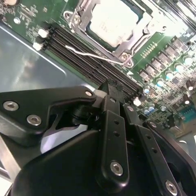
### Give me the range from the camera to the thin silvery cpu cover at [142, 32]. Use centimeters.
17.4cm from the camera.

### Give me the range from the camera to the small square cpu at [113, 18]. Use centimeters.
17.0cm from the camera.

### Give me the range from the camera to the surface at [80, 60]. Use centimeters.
21.7cm from the camera.

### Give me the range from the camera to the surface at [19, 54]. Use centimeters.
20.1cm from the camera.

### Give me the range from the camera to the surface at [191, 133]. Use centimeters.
20.9cm from the camera.

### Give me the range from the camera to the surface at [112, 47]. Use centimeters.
19.2cm from the camera.

